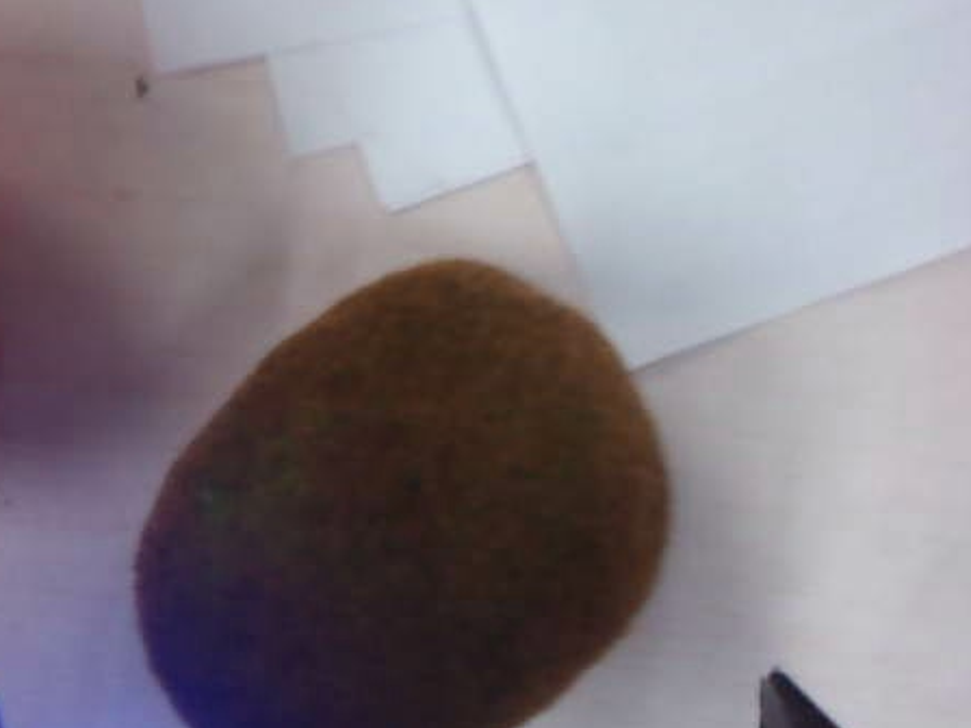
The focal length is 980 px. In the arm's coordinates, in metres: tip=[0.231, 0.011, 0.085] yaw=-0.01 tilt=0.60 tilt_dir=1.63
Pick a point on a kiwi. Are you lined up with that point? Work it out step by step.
Kiwi: pixel (408, 531)
Where the gripper would land, going straight down: (391, 650)
Gap right in the image: about 0.002 m
Gap up in the image: about 0.012 m
Image right, in the arm's axes = (cos(yaw), sin(yaw)) = (cos(-0.01), sin(-0.01)) = (1.000, -0.010)
Image up, in the arm's axes = (-sin(yaw), cos(yaw)) = (0.010, 1.000)
Move = gap right * image right + gap up * image up = 0.002 * (1.000, -0.010) + 0.012 * (0.010, 1.000) = (0.002, 0.012) m
Target = tip + move = (0.231, 0.011) + (0.002, 0.012) = (0.233, 0.023) m
Length of the move = sqrt(0.002^2 + 0.012^2) = 0.012 m
Lined up (within 0.02 m)? 0.012 < 0.02, so yes
